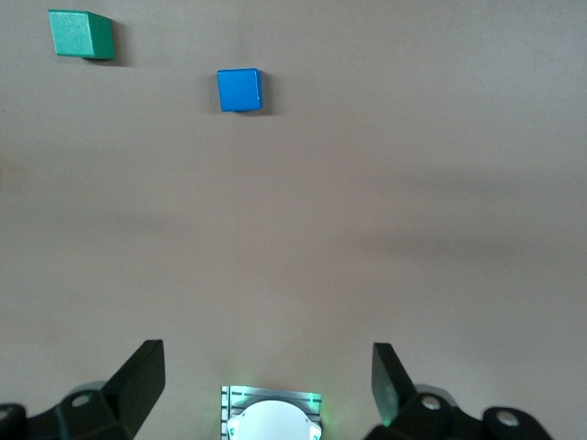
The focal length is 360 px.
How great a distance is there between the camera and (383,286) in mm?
596

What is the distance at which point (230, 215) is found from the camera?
1.830ft

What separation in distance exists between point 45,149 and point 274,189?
1.147 ft

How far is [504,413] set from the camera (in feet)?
0.32

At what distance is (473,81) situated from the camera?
47.6 centimetres

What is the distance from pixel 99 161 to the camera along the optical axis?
53.2cm

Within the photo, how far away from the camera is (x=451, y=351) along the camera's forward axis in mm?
642

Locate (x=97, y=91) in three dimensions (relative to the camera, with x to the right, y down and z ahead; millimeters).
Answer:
(-279, -184, 495)

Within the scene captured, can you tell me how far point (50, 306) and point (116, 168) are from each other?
0.996 feet

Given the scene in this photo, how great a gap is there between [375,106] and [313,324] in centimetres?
37.8

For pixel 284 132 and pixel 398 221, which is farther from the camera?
pixel 398 221

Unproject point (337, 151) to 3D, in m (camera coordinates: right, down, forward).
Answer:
(0.060, -0.101, 0.517)

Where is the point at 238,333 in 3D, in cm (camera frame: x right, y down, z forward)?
(-10.5, 20.2, 64.1)

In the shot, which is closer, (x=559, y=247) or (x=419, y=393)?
(x=419, y=393)

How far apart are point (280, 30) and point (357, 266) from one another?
367mm

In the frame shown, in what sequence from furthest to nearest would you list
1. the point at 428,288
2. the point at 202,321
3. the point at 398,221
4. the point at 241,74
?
the point at 202,321 > the point at 428,288 > the point at 398,221 > the point at 241,74

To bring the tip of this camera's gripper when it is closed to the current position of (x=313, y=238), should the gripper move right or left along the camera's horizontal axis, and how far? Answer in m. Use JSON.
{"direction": "right", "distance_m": 0.039}

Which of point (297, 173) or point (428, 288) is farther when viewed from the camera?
point (428, 288)

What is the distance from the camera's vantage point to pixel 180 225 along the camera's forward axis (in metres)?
0.57

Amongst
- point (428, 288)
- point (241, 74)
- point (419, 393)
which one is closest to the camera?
point (419, 393)

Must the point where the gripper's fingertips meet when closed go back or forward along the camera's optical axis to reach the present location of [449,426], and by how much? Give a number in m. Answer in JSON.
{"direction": "back", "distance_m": 0.066}

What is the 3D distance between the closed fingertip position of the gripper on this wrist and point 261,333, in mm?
499

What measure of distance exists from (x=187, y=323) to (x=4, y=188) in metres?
0.36

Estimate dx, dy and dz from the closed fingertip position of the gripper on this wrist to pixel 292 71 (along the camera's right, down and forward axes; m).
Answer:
(0.006, -0.262, 0.316)

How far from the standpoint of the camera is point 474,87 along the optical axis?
47.9 cm

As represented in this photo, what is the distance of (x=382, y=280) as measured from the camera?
59.2 cm

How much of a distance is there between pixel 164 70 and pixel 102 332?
1.572ft
